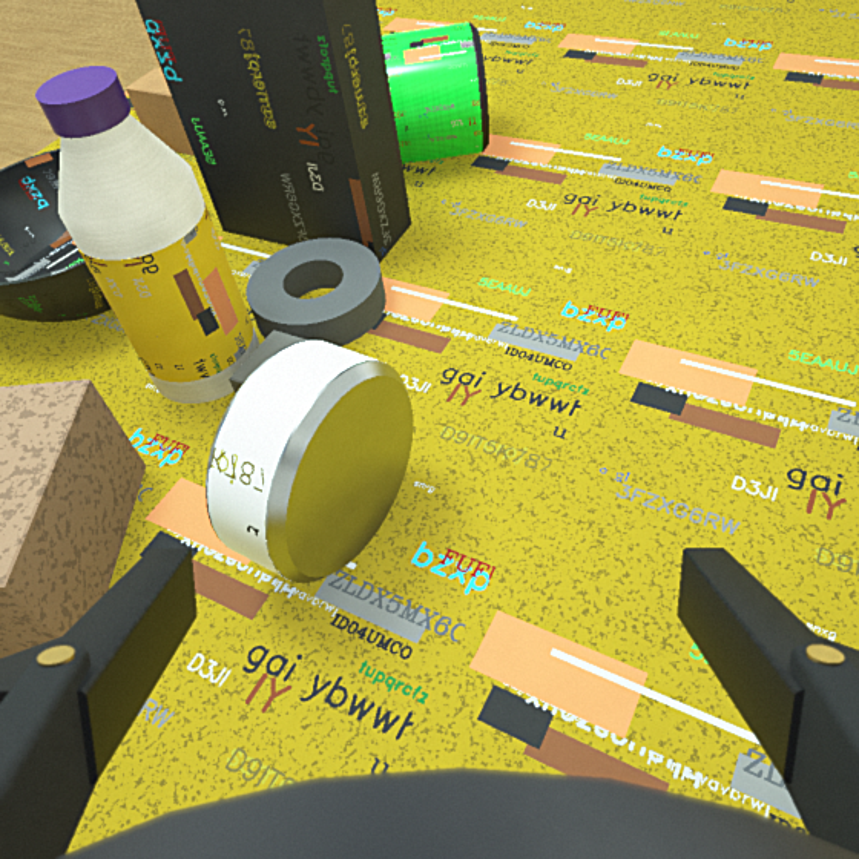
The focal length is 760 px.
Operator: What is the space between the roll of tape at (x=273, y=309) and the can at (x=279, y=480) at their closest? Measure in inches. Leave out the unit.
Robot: 2.7
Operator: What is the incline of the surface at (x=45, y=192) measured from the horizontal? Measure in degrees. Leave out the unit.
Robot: 67
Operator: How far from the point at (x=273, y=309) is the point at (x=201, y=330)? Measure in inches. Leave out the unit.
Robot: 1.9
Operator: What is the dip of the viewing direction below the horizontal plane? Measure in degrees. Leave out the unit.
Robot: 49
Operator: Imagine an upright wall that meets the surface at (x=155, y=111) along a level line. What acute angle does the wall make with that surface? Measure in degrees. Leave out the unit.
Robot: 0
